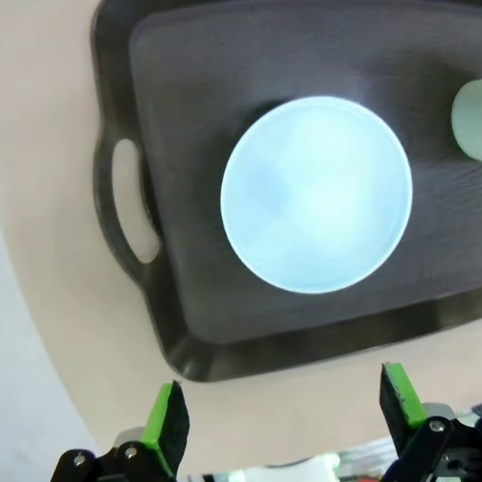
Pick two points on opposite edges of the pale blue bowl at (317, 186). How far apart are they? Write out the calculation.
Real size ≈ 12.8 cm
Opposite edges: (316, 96), (316, 292)
Apparent size = 292 - 96 = 196 px
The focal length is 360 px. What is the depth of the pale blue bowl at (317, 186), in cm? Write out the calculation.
Distance = focal length * real size / apparent size = 360 * 12.8 / 196 = 23.5 cm
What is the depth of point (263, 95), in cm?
22.9
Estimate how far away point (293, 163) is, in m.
0.224
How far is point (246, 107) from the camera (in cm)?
22.9
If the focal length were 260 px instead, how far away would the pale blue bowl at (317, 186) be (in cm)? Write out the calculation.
Distance = focal length * real size / apparent size = 260 * 12.8 / 196 = 17.0 cm
